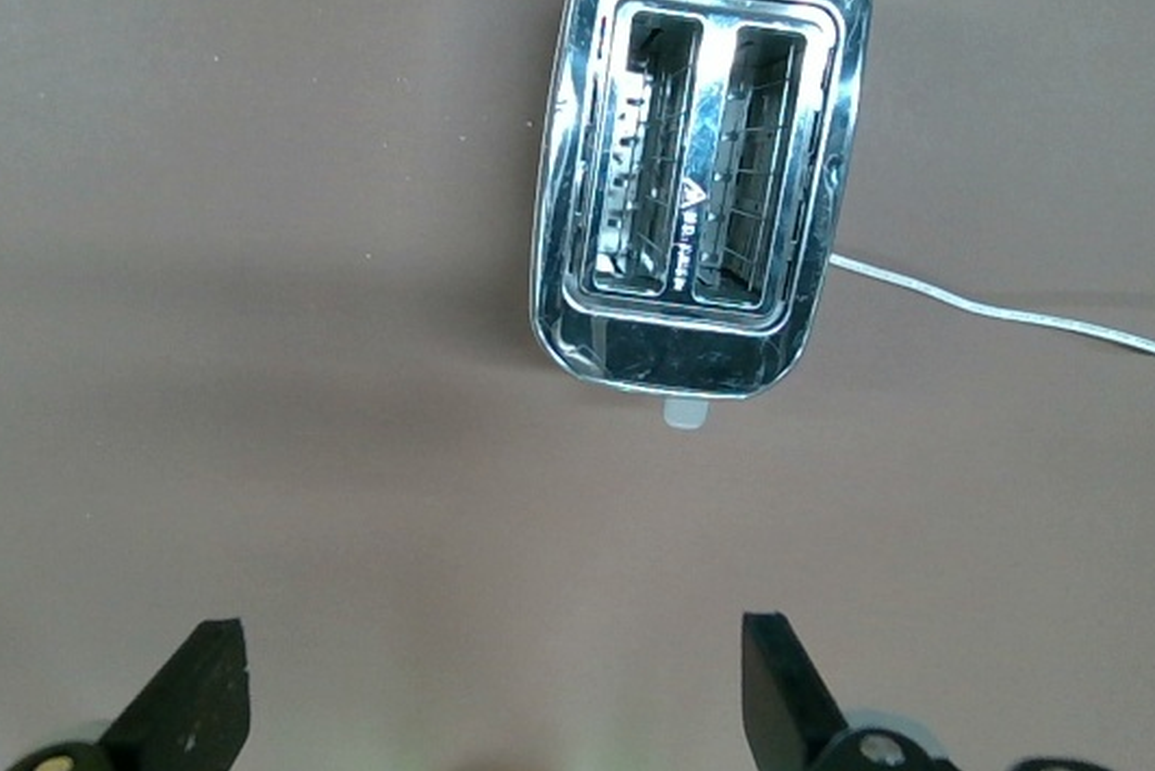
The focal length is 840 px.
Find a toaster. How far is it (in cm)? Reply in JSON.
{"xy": [700, 237], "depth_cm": 43.4}
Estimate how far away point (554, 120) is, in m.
0.43
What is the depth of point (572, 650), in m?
0.68
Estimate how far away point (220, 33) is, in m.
0.58
